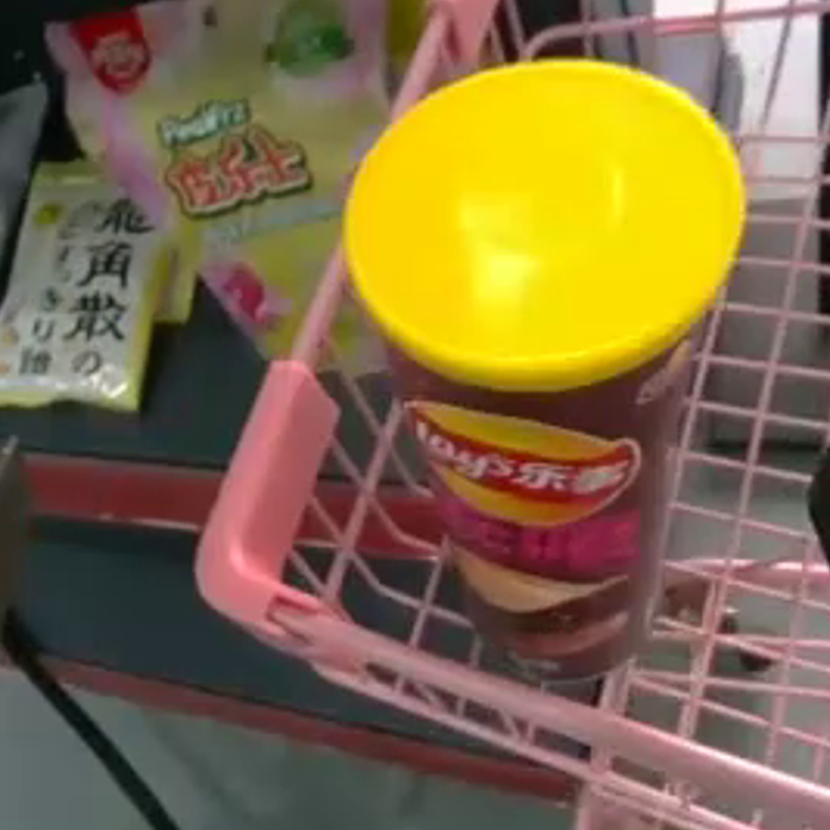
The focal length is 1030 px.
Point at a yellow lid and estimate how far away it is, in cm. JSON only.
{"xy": [545, 197], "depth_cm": 17.2}
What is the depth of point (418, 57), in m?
0.343
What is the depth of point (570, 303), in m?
0.165
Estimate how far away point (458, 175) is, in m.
0.178
